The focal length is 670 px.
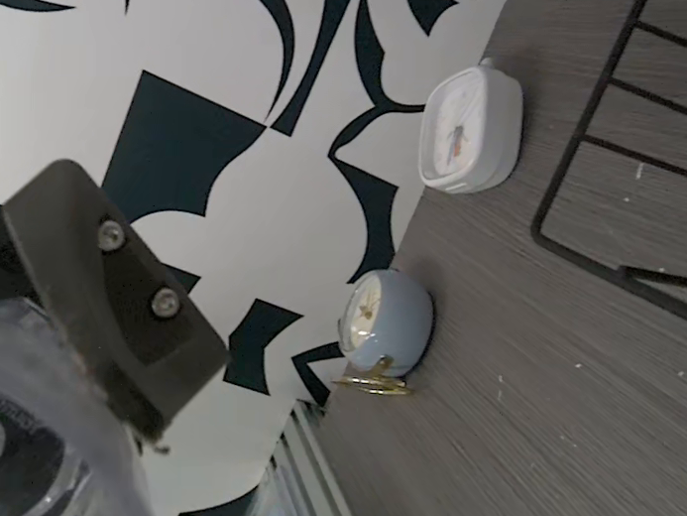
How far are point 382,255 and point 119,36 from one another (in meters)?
0.36

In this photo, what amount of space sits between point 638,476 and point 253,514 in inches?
20.58

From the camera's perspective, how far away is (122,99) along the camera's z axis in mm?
620

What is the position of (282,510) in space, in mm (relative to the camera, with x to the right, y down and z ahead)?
(-73, 256, 728)

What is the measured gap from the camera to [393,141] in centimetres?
72.6

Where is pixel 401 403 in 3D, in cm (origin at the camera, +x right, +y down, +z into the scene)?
(4.5, 11.8, 59.2)

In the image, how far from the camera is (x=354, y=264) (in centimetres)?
75.6

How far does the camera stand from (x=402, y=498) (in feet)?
1.81

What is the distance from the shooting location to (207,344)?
16.1cm

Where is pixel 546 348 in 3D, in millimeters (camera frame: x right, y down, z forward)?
(130, 56, 464)

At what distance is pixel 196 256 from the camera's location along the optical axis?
69.2 cm

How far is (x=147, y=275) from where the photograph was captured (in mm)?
152

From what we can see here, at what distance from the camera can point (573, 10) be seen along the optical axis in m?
0.55

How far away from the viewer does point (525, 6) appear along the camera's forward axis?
1.992 ft

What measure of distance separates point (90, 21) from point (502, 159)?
1.268 feet
